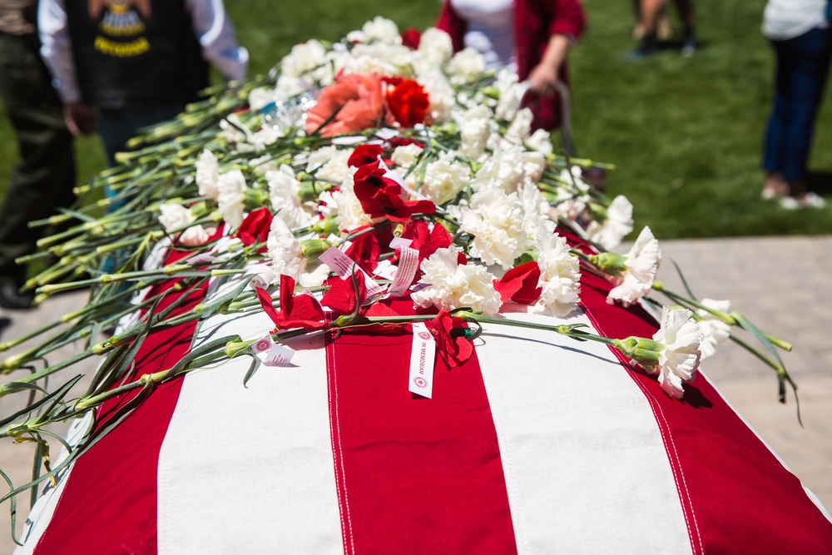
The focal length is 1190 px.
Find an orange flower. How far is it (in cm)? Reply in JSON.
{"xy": [349, 106], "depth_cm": 123.8}
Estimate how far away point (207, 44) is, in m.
1.852
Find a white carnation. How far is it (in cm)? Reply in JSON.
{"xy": [676, 351], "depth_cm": 90.6}
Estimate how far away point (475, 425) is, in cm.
85.7
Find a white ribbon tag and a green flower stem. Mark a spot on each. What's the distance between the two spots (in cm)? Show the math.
White ribbon tag: at (422, 361), depth: about 88.5 cm
Green flower stem: at (538, 326), depth: about 91.4 cm
Gap across the image: about 9.3 cm
Depth gap = 91.4 - 88.5 = 2.9 cm
Straight-line distance = sqrt(gap across the image^2 + depth gap^2) = sqrt(9.3^2 + 2.9^2) = 9.7 cm
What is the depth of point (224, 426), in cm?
84.2
